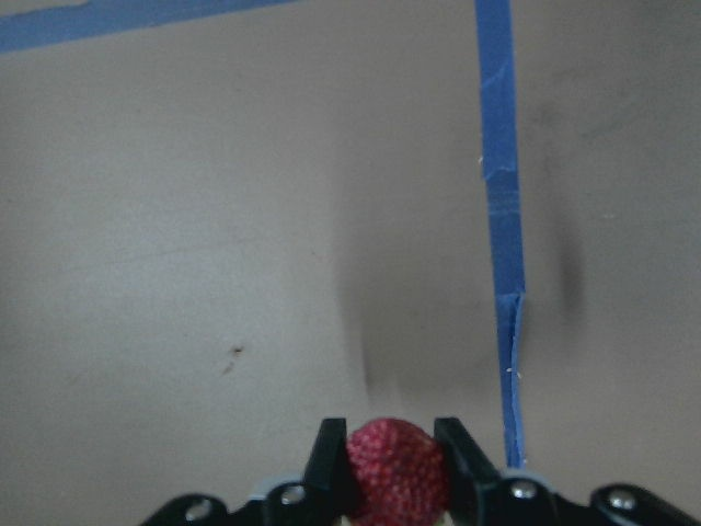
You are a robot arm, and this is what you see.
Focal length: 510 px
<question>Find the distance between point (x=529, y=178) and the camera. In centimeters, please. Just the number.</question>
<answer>15.6</answer>
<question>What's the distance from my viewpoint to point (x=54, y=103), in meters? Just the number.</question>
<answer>0.155</answer>
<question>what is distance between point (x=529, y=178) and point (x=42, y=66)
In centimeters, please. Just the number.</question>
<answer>15.1</answer>
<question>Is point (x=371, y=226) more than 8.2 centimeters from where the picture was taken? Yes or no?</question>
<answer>Yes</answer>
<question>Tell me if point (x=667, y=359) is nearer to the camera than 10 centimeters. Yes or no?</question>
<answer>No</answer>
